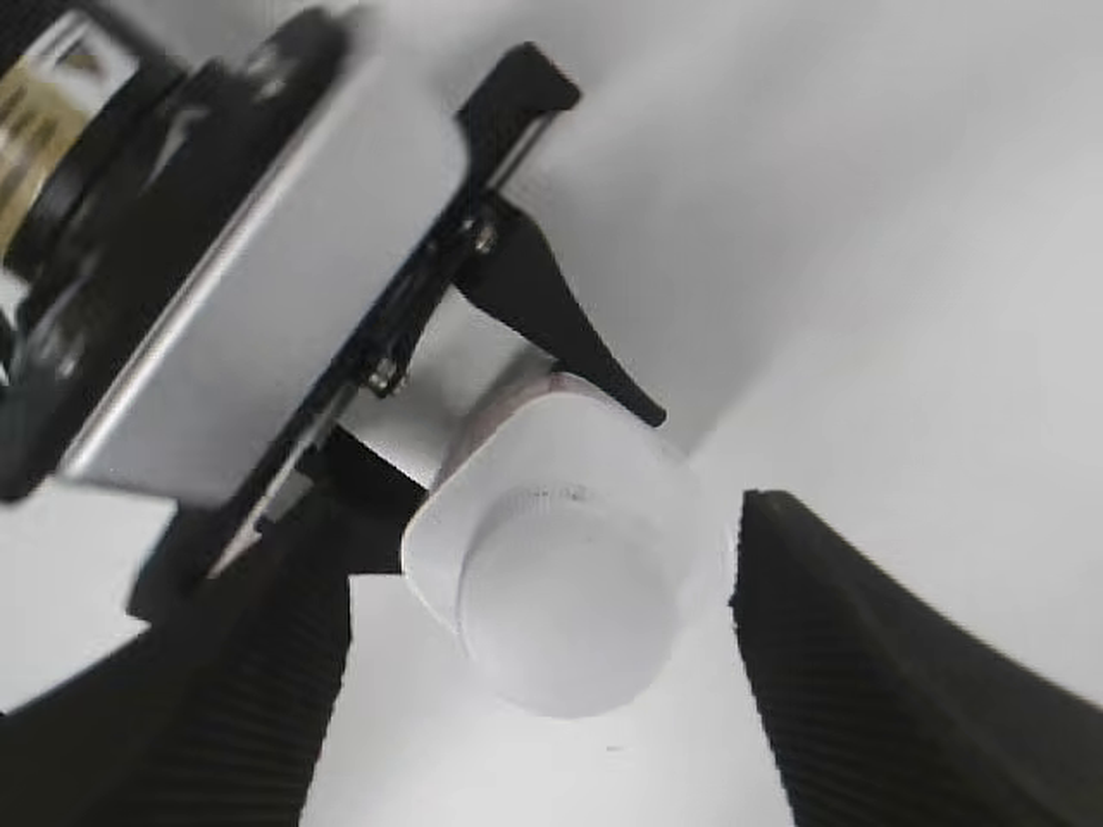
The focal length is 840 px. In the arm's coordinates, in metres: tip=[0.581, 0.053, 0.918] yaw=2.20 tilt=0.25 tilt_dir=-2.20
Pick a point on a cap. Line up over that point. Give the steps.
Cap: at (560, 612)
Going straight down, the gripper lands at: (553, 515)
Offset right in the picture ≈ 0.002 m
Offset up in the picture ≈ -0.015 m
Picture right, in the arm's axes = (cos(yaw), sin(yaw)) = (cos(2.20), sin(2.20)) = (-0.589, 0.808)
Picture up, in the arm's axes = (-sin(yaw), cos(yaw)) = (-0.808, -0.589)
Move = offset right * picture right + offset up * picture up = 0.002 * (-0.589, 0.808) + (-0.015) * (-0.808, -0.589) = (0.011, 0.010) m
New position = tip + move = (0.581, 0.053) + (0.011, 0.010) = (0.592, 0.063) m
Length of the move = sqrt(0.011^2 + 0.010^2) = 0.015 m
Already lined up (within 0.02 m)? 0.015 < 0.02, so yes
